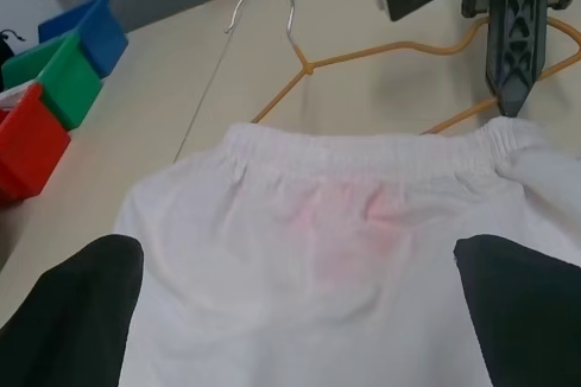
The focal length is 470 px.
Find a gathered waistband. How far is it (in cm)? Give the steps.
Position in the image: (389, 157)
Opposite edges: (228, 154), (529, 147)
Apparent size = √((529 − 228)² + (154 − 147)²) = 301 px
Physical size ≈ 20.1 cm
Distance from the camera = focal length × physical size / apparent size = 470 × 20.1 / 301 = 31.4 cm
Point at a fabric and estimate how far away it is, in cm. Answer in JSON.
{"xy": [304, 362], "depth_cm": 23.6}
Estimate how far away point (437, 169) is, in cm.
27.3
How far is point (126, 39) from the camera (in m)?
0.720
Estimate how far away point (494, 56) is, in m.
0.257
